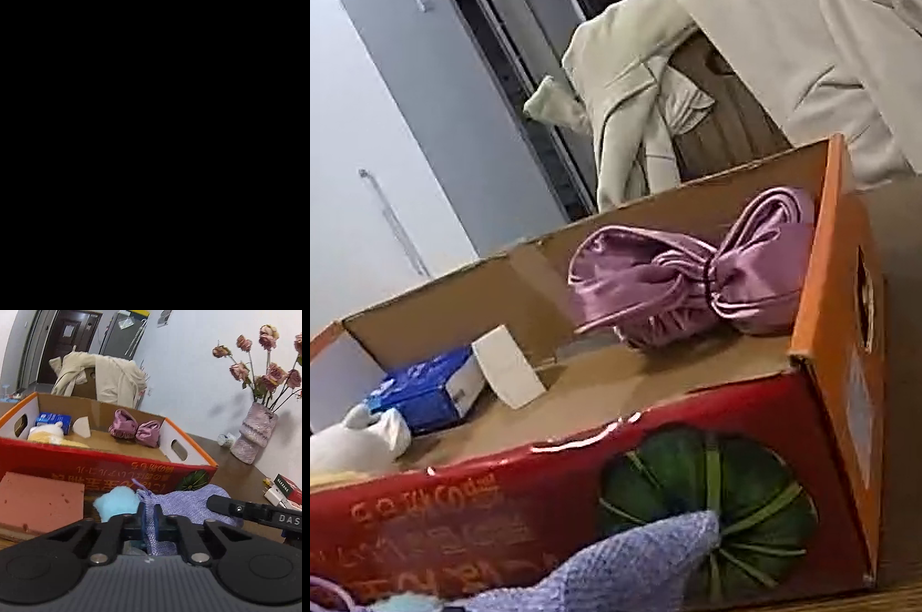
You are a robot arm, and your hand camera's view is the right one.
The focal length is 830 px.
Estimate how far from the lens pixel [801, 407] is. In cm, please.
18.9 cm
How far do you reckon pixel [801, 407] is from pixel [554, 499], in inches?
2.9 in
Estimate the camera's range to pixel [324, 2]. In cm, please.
265.0 cm
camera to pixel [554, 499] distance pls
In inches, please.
8.6 in
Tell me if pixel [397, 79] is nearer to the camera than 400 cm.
Yes
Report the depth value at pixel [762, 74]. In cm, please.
99.2 cm
